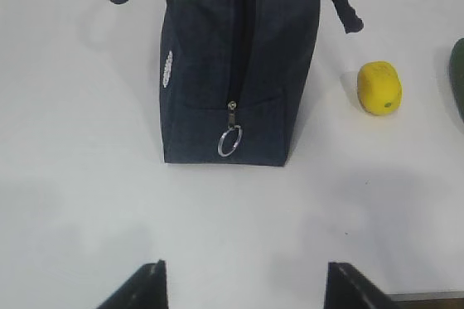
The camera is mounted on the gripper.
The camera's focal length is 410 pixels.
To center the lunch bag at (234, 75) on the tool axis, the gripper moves 0.7 centimetres left and 3.8 centimetres up.
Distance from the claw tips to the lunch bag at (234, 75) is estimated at 23.5 centimetres.
